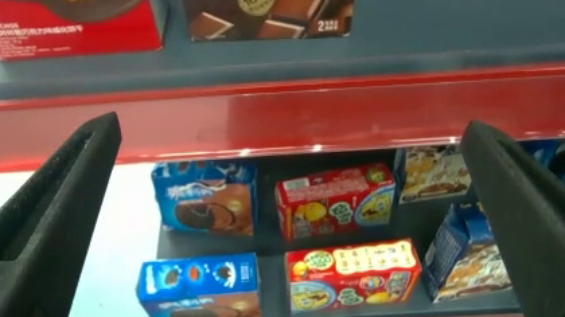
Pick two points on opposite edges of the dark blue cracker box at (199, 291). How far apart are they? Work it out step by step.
Actual size ≈ 12.6 cm
Edge pixels: (137, 296), (257, 287)
Apparent size = √((257 - 137)² + (296 - 287)²) = 120 px
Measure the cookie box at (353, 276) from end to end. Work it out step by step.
Actual size ≈ 14.1 cm
Edge pixels: (289, 283), (420, 269)
Apparent size = √((420 - 289)² + (283 - 269)²) = 132 px
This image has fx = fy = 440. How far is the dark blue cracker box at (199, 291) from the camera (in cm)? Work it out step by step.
Depth = focal length × actual size / apparent size = 440 × 12.6 / 120 = 46.2 cm
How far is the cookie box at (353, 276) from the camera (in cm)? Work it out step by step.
Depth = focal length × actual size / apparent size = 440 × 14.1 / 132 = 47.0 cm
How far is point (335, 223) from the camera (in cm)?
56.2
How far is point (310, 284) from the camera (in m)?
0.474
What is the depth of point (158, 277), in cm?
47.1
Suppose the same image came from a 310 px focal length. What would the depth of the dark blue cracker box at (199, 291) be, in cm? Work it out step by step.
Depth = focal length × actual size / apparent size = 310 × 12.6 / 120 = 32.5 cm
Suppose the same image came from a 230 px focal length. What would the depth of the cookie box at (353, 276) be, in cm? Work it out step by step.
Depth = focal length × actual size / apparent size = 230 × 14.1 / 132 = 24.6 cm
